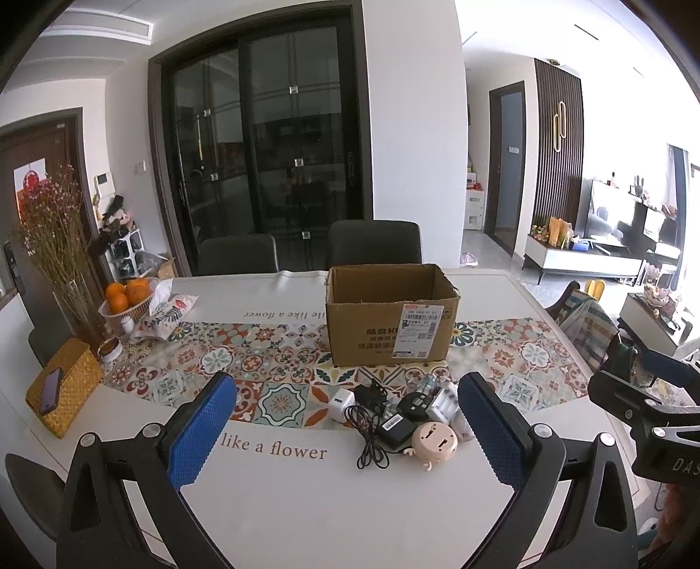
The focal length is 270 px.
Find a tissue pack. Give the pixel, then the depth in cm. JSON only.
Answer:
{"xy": [168, 313], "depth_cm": 64.0}

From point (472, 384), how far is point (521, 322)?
2.169ft

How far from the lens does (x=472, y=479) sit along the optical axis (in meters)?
0.302

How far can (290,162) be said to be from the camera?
5.178 ft

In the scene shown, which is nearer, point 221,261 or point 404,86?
point 221,261

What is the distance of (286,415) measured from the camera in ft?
1.432

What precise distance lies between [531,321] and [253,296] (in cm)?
81.8

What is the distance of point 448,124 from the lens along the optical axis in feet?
4.224

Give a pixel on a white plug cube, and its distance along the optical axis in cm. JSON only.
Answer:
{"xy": [340, 402], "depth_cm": 40.6}

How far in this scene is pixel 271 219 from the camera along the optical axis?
178.5 centimetres

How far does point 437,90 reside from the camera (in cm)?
118.0

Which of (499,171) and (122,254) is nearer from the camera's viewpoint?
(122,254)

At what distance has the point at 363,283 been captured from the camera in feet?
1.934

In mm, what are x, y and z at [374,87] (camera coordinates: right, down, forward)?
(159, -1219, 1204)

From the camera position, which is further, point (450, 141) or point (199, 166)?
point (199, 166)

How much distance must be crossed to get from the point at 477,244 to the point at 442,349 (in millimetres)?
3096

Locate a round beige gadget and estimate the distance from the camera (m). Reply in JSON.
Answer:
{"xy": [435, 439], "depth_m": 0.342}

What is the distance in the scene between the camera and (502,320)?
2.052 ft

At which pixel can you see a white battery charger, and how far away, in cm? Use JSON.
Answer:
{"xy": [441, 400], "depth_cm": 41.3}

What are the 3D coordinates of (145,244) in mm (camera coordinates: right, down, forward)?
(-1702, -452, 1770)

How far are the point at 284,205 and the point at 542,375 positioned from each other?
68.29 inches

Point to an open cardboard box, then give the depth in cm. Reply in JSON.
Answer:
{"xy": [390, 315], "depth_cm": 46.0}
